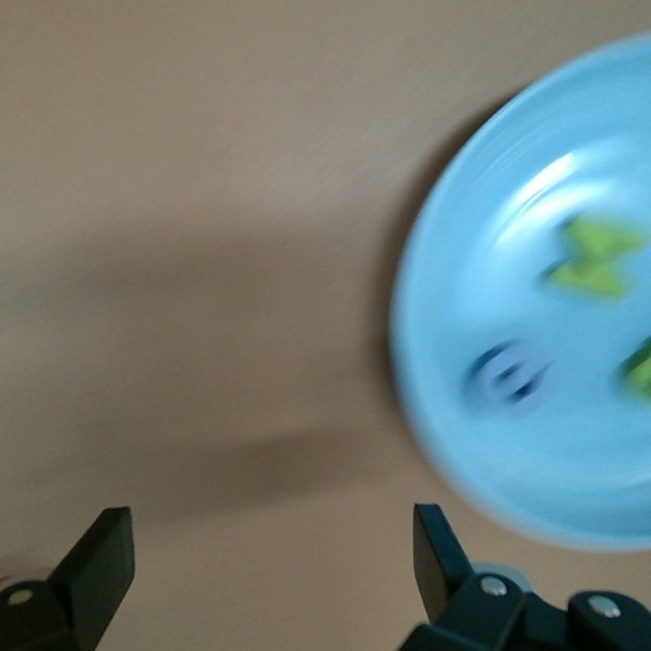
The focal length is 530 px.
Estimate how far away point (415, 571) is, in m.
0.146
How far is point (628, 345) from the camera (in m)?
0.222
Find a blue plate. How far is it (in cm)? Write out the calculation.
Pixel: (570, 399)
Opposite edges: (564, 67), (564, 544)
Span in pixels = 544 - 67 = 477 px
Actual span: about 19.0 cm
Distance from the camera = focal length * actual span / span in pixels = 530 * 19.0 / 477 = 21.1 cm
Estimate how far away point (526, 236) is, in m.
0.211
